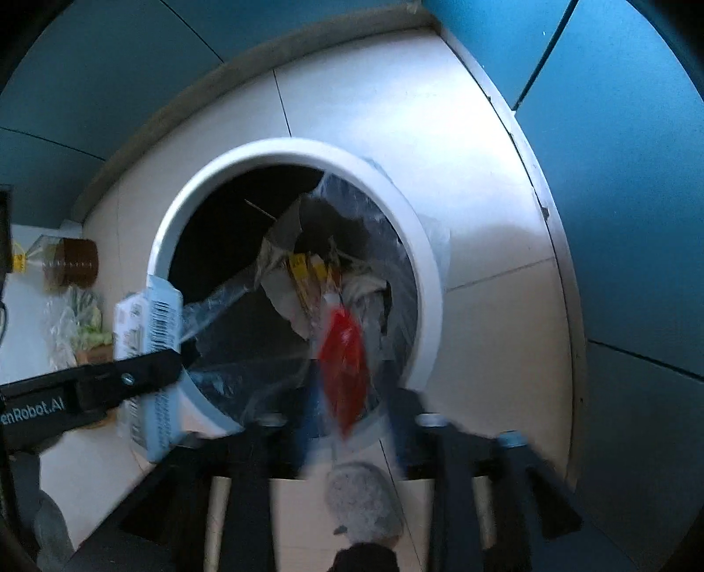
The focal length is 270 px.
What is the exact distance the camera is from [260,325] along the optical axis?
0.312m

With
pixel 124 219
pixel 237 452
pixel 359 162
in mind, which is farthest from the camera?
pixel 124 219

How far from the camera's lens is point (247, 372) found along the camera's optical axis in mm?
262

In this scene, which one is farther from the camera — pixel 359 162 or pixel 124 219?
pixel 124 219

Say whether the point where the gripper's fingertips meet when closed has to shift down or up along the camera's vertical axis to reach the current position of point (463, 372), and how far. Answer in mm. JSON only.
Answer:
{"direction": "down", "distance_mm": 87}

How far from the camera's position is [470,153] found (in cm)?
38.9

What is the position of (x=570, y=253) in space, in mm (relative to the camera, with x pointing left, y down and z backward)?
(-296, -59, -271)

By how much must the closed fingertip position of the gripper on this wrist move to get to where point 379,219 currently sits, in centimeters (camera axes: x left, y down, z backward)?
(-2.0, -9.2, -5.8)

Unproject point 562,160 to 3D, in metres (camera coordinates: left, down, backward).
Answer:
(-0.254, -0.164, -0.218)

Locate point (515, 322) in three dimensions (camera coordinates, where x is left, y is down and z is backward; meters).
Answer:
(-0.275, 0.042, -0.390)

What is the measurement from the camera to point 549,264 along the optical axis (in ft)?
1.225

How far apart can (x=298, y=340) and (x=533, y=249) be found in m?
0.405

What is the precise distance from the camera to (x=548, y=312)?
1.238ft

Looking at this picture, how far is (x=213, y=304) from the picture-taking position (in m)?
0.250

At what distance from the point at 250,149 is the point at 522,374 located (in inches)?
19.55

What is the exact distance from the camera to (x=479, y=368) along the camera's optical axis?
1.327 feet

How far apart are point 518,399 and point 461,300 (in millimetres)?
217

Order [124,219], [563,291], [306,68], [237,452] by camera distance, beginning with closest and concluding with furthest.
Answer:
[237,452]
[563,291]
[306,68]
[124,219]

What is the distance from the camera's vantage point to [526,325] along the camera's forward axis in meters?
0.387

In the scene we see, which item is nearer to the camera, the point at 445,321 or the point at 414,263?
the point at 414,263

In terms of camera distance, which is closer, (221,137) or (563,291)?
(563,291)

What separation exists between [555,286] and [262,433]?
49.0 centimetres

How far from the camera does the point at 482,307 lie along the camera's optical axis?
0.401 meters

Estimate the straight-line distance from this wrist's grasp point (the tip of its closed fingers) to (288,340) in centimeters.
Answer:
23.2

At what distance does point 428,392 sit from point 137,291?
70.0cm

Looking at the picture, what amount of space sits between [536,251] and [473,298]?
5.66 inches

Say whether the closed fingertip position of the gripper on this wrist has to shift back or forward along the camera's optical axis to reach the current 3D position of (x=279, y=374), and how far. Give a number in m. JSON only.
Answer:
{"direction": "forward", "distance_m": 0.153}
